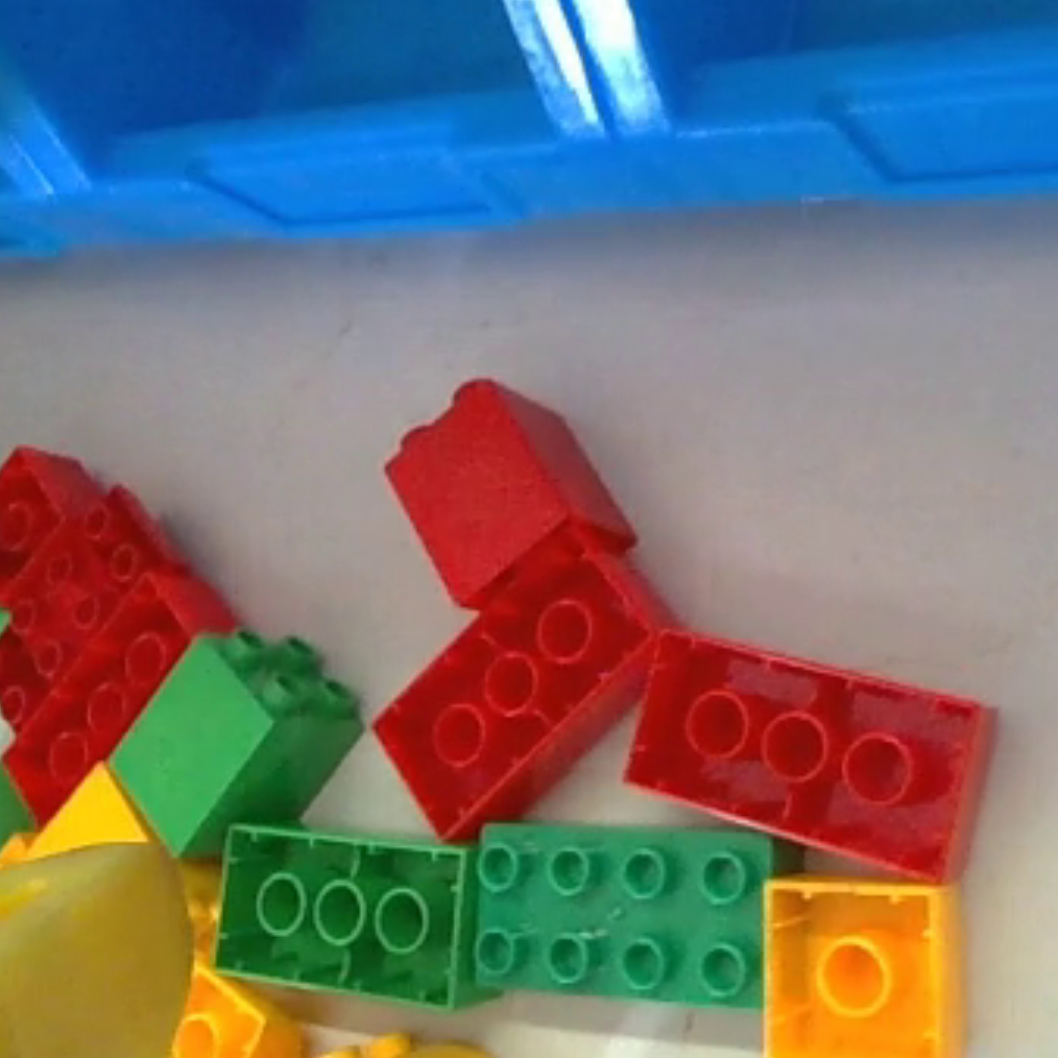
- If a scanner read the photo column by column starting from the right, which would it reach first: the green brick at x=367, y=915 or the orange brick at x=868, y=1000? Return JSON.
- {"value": "the orange brick"}
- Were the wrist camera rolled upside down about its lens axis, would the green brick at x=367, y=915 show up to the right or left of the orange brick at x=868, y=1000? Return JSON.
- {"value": "right"}
